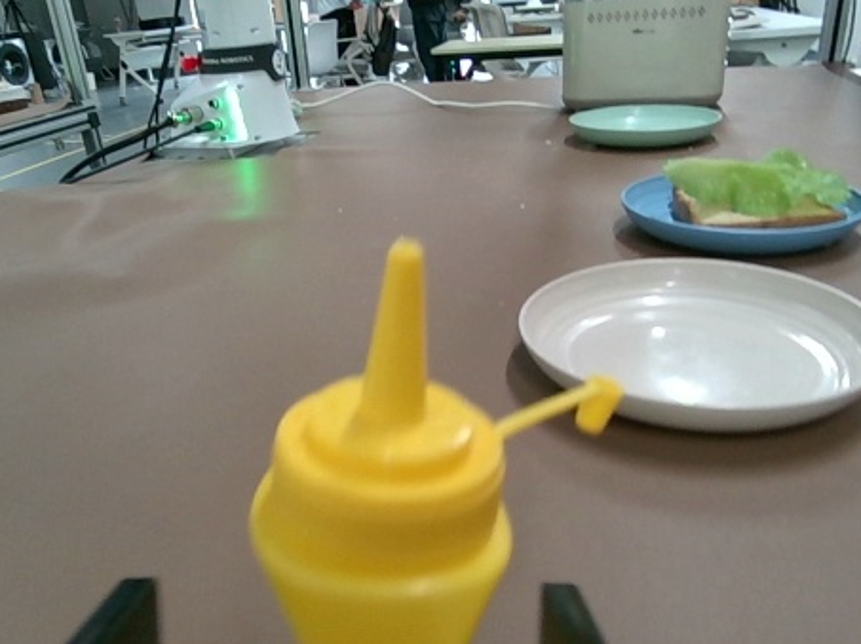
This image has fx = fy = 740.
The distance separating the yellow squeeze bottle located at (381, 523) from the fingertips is 6 centimeters.
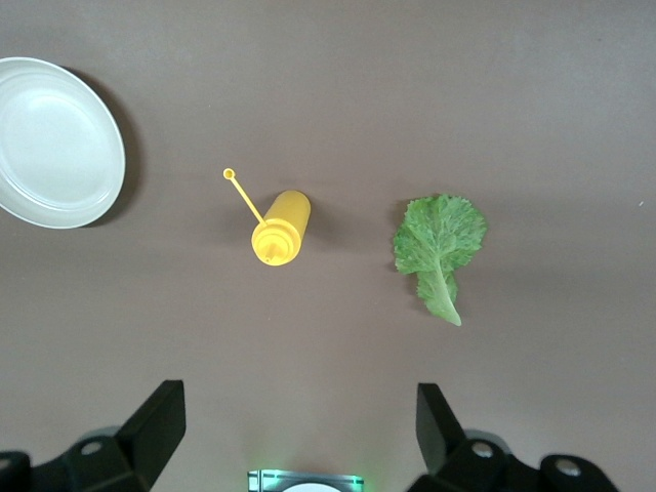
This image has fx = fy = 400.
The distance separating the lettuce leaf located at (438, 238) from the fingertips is 37 centimeters.
